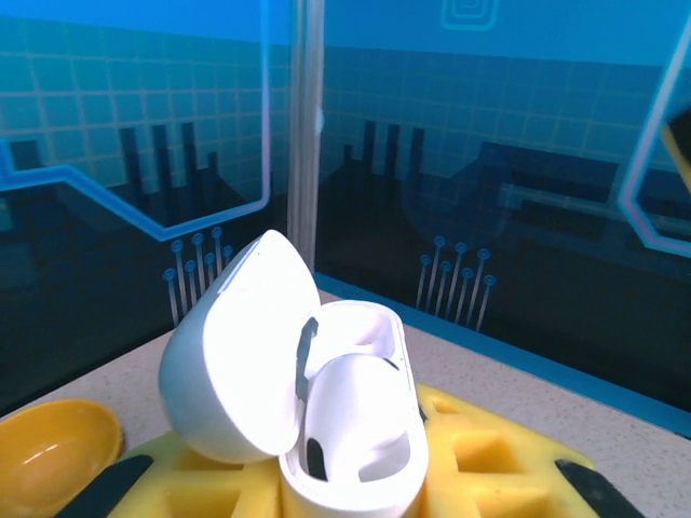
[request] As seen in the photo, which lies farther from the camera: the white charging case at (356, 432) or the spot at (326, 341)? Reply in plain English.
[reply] My answer is the spot at (326, 341).
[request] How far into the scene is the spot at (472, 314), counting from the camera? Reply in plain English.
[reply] The depth is 0.692m.
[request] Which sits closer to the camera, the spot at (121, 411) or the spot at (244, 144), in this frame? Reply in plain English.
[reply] The spot at (121, 411), I think.
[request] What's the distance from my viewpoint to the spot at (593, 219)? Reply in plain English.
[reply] The spot at (593, 219) sits about 0.548m away.
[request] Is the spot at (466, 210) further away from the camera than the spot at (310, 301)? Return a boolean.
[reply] True
